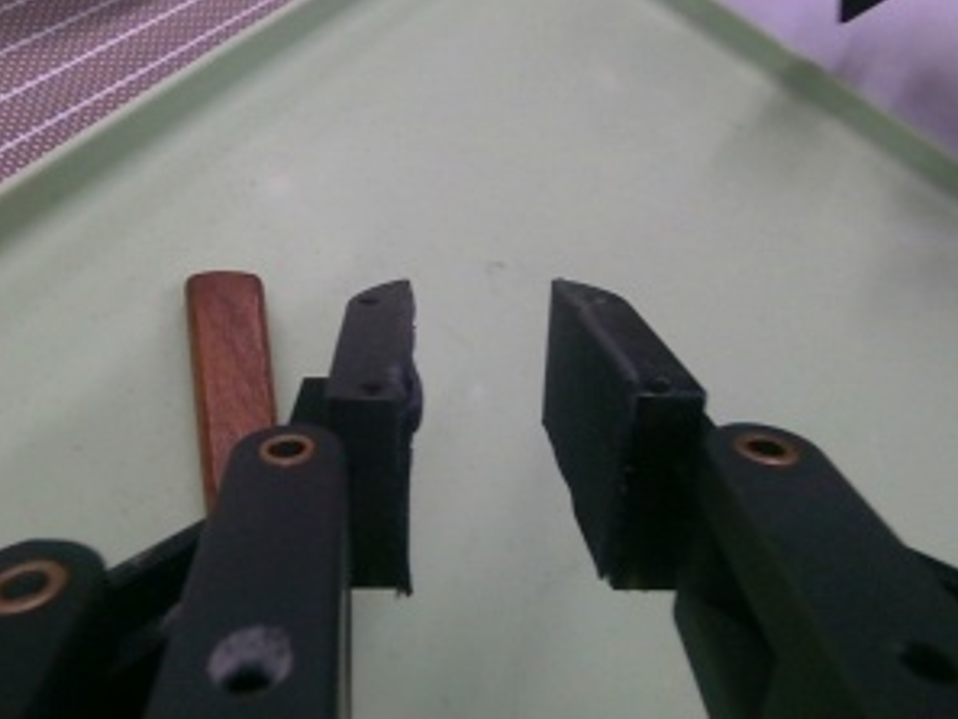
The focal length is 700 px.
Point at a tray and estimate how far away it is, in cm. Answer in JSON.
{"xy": [508, 117], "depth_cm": 21.7}
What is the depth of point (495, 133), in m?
0.212
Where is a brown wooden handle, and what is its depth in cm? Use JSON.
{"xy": [227, 311], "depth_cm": 15.0}
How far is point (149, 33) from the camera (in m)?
0.197
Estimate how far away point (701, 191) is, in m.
0.227
